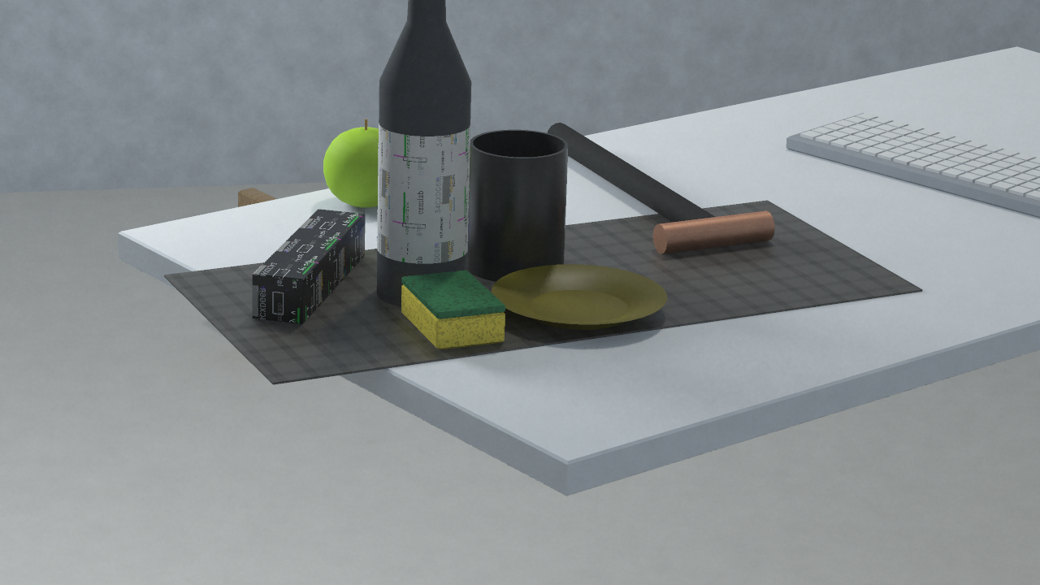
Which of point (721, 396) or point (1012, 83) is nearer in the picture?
point (721, 396)

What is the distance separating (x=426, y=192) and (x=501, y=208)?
101 millimetres

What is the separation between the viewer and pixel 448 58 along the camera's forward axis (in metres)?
2.199

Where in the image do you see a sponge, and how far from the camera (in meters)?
[452,309], 2.160 meters

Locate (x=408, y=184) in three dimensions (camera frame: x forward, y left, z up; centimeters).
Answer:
(221.8, 9.2, 8.9)

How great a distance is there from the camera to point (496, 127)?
5.293m

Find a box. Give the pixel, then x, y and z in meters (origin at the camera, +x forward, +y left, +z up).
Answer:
(308, 266), at (2.226, 0.174, 0.021)

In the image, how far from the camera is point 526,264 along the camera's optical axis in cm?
231.4

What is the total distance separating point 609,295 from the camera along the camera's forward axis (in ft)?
7.501

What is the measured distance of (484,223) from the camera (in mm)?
2311

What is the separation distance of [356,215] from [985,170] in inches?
25.78

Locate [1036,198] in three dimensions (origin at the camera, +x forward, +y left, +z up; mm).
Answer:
(2545, -487, 88)

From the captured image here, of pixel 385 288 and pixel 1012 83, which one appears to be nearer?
pixel 385 288

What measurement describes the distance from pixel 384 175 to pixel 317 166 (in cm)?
303.3

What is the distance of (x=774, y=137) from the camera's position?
276.3 cm

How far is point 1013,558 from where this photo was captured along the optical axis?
3.747 m

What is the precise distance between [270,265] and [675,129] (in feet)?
2.225

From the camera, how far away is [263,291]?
2.209 meters

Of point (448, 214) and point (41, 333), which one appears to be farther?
point (41, 333)
